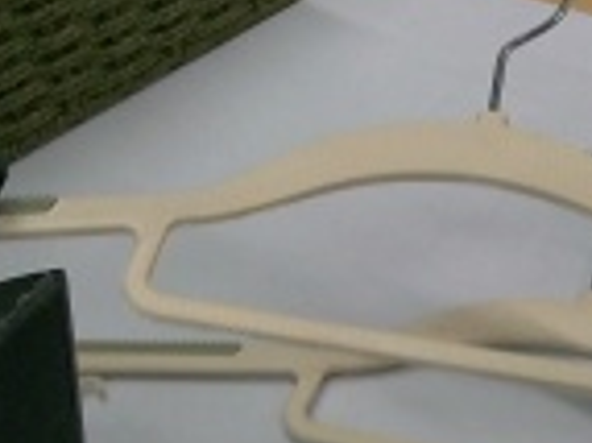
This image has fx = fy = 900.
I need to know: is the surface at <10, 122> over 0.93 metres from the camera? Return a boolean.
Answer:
false
